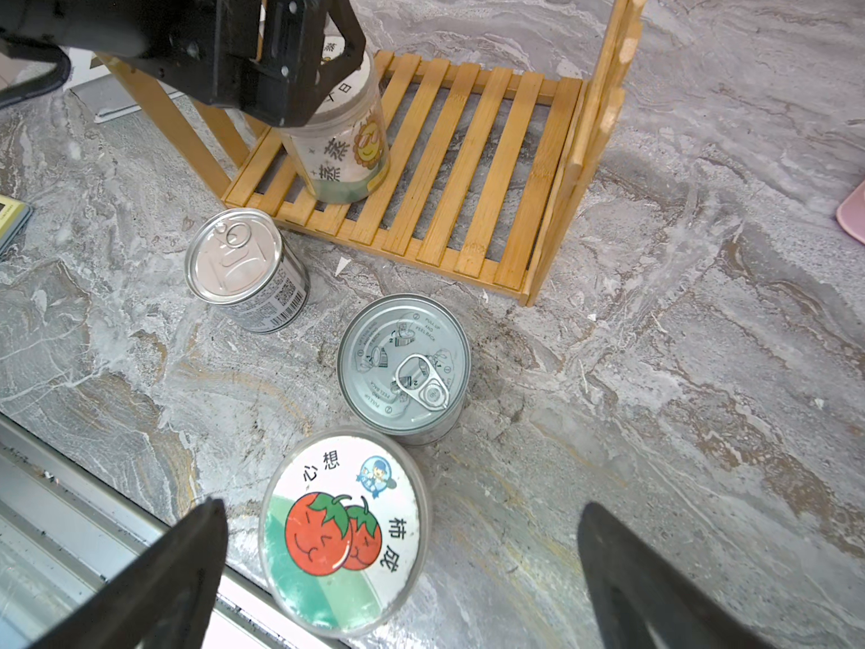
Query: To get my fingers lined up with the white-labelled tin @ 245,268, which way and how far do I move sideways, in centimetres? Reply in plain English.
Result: To be in line with the white-labelled tin @ 245,268, the fingertips should slide 11.6 centimetres left.
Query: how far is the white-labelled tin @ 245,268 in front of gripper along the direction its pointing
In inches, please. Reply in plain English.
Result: Projected onto the approach axis, the distance from the fingertips to the white-labelled tin @ 245,268 comes to 7.7 inches.
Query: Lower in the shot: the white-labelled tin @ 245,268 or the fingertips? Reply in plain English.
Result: In the shot, the fingertips appear lower than the white-labelled tin @ 245,268.
